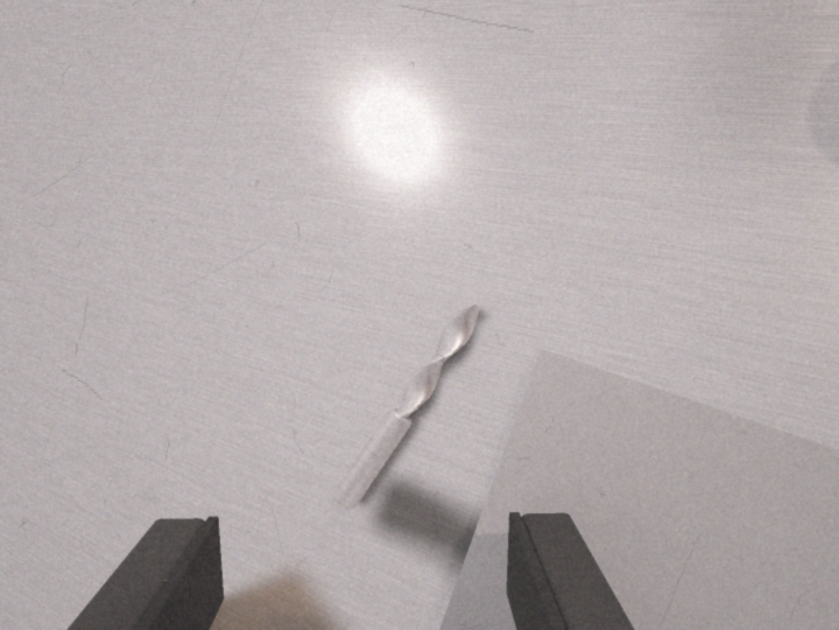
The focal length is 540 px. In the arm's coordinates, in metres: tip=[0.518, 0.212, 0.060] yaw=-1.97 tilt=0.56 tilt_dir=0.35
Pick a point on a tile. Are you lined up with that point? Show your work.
Tile: pixel (663, 508)
Where the gripper would land: (424, 528)
Offset right in the image ~ 0.063 m
Offset up in the image ~ 0.008 m
Image right, in the arm's axes = (cos(yaw), sin(yaw)) = (cos(-1.97), sin(-1.97)) = (-0.389, -0.921)
Image up, in the arm's axes = (-sin(yaw), cos(yaw)) = (0.921, -0.389)
Move = offset right * image right + offset up * image up = 0.063 * (-0.389, -0.921) + 0.008 * (0.921, -0.389) = (-0.017, -0.061) m
New position = tip + move = (0.518, 0.212) + (-0.017, -0.061) = (0.501, 0.151) m
Distance to move = sqrt((-0.017)**2 + (-0.061)**2) = 0.063 m
Lined up (within 0.02 m)? 0.063 >= 0.02, so no
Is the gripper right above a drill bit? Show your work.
Drill bit: pixel (400, 417)
Where the gripper would land: (424, 528)
Offset right in the image ~ -0.004 m
Offset up in the image ~ 0.031 m
Image right, in the arm's axes = (cos(yaw), sin(yaw)) = (cos(-1.97), sin(-1.97)) = (-0.389, -0.921)
Image up, in the arm's axes = (-sin(yaw), cos(yaw)) = (0.921, -0.389)
Move = offset right * image right + offset up * image up = -0.004 * (-0.389, -0.921) + 0.031 * (0.921, -0.389) = (0.030, -0.008) m
New position = tip + move = (0.518, 0.212) + (0.030, -0.008) = (0.548, 0.204) m
Distance to move = sqrt(0.030**2 + (-0.008)**2) = 0.031 m
Lined up (within 0.02 m)? 0.031 >= 0.02, so no
